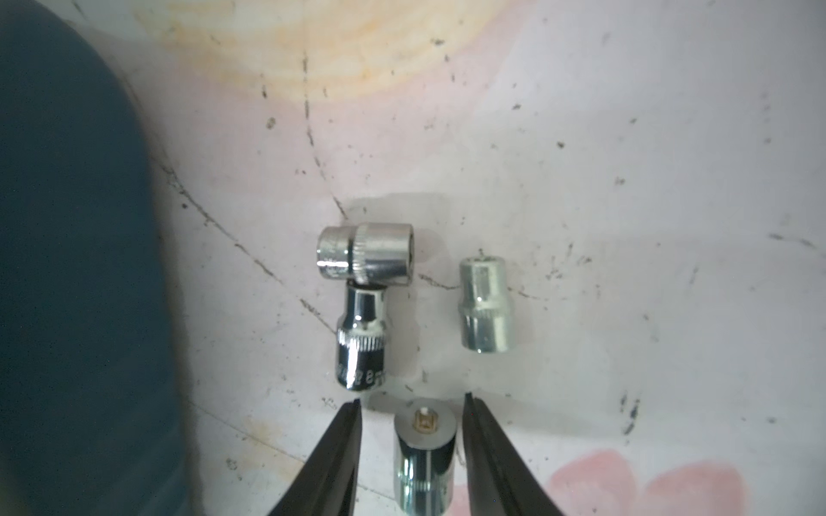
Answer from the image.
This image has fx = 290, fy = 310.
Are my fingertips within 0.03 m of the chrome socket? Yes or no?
Yes
